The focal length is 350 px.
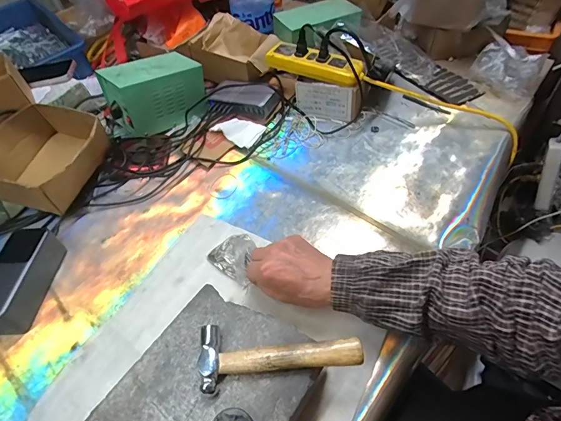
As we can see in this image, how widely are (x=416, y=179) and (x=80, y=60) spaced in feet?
2.497

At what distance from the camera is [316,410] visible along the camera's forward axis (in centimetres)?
35.7

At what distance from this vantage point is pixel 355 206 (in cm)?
53.0

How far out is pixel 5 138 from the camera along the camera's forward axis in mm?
539

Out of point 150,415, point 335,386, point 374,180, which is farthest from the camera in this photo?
point 374,180

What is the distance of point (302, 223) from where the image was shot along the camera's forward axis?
507mm

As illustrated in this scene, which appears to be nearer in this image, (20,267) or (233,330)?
(233,330)

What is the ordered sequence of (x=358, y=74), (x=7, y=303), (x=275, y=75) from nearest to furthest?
1. (x=7, y=303)
2. (x=358, y=74)
3. (x=275, y=75)

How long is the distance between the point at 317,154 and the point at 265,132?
0.109 meters

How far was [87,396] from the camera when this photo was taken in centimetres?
38.2

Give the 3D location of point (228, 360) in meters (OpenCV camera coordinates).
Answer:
(-0.048, 0.139, 0.328)

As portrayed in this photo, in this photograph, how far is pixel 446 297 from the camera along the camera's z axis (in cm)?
33.0

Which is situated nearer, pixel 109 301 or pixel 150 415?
pixel 150 415

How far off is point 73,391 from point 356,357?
0.309 metres

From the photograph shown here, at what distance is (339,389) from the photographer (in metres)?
0.369

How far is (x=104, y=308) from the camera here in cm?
45.0

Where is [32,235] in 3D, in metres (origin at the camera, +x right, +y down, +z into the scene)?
(-0.332, 0.033, 0.473)

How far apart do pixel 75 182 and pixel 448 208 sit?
551mm

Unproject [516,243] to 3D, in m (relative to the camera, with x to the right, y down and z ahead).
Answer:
(0.687, 0.097, 1.030)

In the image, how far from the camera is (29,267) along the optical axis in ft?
1.456

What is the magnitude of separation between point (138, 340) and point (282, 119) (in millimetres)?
447

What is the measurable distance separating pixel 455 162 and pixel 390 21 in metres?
0.422

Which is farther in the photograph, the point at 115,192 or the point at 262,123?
the point at 262,123
